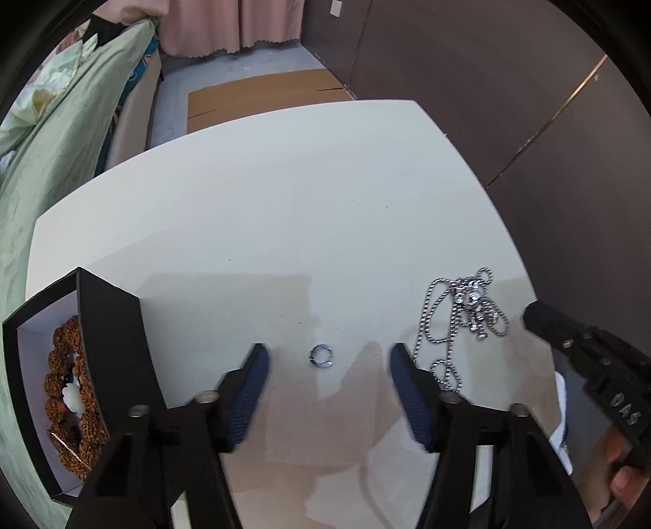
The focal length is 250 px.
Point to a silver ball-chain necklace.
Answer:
(456, 326)

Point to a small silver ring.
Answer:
[320,356]

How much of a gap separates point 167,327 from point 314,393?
0.09 m

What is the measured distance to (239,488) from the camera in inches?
3.97

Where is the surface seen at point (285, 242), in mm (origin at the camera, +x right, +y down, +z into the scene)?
(-25, -24, 147)

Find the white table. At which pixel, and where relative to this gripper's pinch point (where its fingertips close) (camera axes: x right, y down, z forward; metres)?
(285, 195), offset (-0.028, -0.092, 0.026)

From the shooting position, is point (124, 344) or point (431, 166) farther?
point (431, 166)

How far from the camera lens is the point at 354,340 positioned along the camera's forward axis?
0.449 ft

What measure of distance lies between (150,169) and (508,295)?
30.0 centimetres

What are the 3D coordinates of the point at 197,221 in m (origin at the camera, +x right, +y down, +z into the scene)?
(-0.084, -0.040, 0.143)

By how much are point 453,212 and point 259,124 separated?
17.2 cm

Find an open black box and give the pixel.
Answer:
[110,346]

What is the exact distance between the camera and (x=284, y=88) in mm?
823

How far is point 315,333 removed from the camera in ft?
0.44

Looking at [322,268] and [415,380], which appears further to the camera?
[322,268]

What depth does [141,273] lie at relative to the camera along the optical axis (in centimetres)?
12.9

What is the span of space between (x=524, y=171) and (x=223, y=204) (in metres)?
0.56

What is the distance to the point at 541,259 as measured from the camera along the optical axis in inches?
15.73

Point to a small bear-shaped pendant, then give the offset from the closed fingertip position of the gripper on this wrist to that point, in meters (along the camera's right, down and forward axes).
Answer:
(474,303), offset (0.101, -0.021, 0.021)

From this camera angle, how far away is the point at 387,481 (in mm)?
112

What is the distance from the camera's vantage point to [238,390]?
79mm

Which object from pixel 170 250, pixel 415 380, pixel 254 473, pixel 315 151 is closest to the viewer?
pixel 415 380
